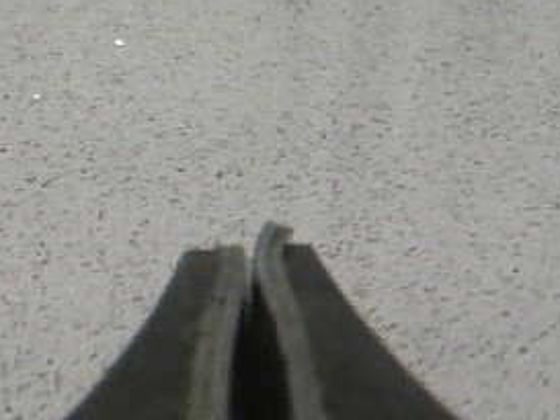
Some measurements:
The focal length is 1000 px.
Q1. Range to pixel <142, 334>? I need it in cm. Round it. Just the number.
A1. 10

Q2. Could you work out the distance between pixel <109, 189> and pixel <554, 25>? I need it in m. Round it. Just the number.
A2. 0.21

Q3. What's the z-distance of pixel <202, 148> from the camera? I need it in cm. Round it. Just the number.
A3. 36

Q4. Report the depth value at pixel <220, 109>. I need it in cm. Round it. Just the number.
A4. 38

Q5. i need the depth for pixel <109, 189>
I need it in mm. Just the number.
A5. 342

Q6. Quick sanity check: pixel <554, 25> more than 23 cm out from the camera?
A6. yes

